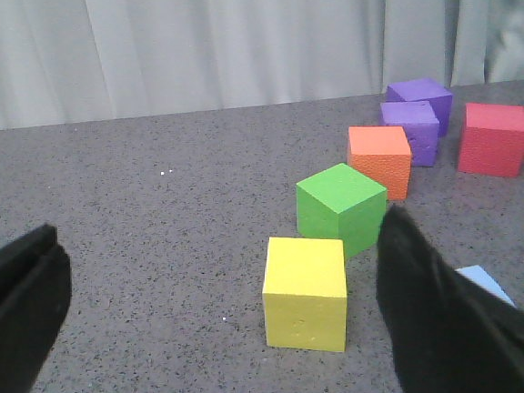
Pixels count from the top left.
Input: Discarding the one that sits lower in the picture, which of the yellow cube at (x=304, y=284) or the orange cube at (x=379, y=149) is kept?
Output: the orange cube
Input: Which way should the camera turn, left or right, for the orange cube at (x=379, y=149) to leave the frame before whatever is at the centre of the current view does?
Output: left
